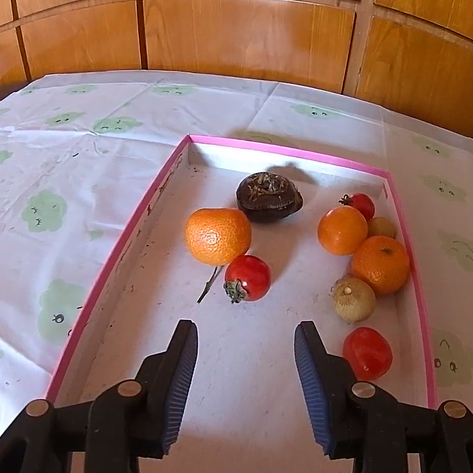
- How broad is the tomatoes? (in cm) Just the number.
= 2.7
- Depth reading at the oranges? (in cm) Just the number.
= 18.2
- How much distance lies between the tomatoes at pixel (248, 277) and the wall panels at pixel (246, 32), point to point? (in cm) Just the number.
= 44.2
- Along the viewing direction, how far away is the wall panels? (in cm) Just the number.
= 42.7
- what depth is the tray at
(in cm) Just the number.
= 14.6
